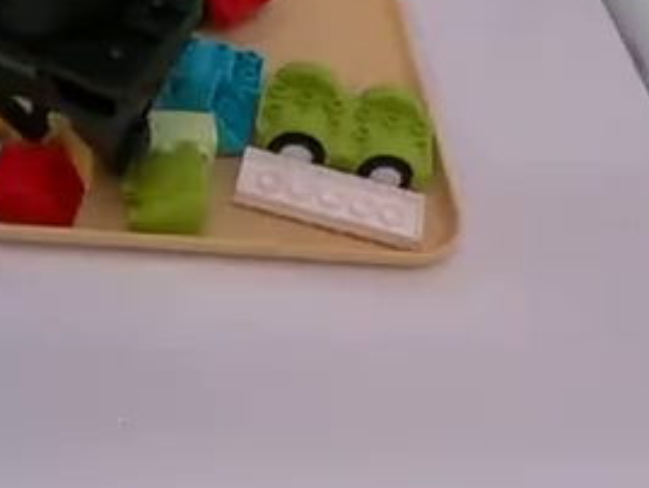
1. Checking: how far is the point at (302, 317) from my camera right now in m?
Approximately 0.444 m.
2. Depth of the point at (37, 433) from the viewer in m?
Approximately 0.372 m.
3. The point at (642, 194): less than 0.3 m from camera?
Nope.
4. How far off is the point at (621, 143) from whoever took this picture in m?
Approximately 0.597 m.
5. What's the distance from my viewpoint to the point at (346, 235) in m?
Approximately 0.479 m.
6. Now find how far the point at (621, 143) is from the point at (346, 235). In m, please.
Approximately 0.220 m.
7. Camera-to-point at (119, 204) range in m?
Approximately 0.456 m.
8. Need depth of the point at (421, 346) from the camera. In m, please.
Approximately 0.449 m.
